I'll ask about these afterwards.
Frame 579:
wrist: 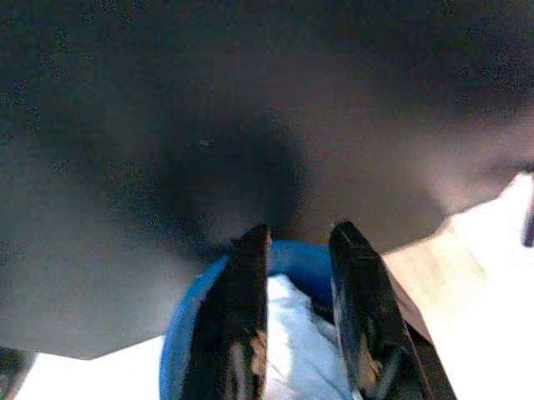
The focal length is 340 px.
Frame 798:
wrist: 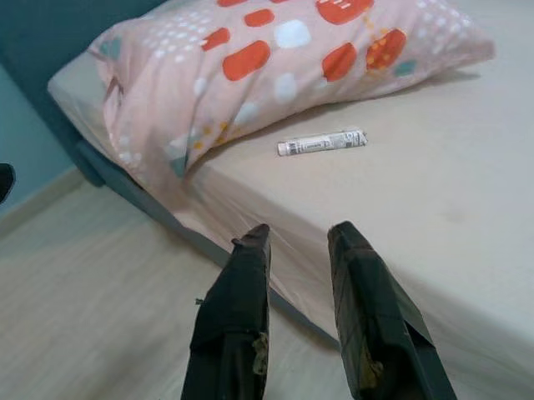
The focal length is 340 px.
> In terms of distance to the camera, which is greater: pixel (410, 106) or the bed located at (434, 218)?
pixel (410, 106)
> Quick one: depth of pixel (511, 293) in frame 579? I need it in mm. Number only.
625
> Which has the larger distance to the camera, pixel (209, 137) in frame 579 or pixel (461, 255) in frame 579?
pixel (461, 255) in frame 579
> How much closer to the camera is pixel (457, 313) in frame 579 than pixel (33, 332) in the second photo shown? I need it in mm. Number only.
236
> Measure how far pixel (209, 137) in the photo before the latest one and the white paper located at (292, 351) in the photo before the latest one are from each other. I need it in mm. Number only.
355
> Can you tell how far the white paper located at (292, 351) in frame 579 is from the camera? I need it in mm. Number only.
491
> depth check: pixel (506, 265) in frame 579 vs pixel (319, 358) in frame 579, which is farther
pixel (506, 265) in frame 579
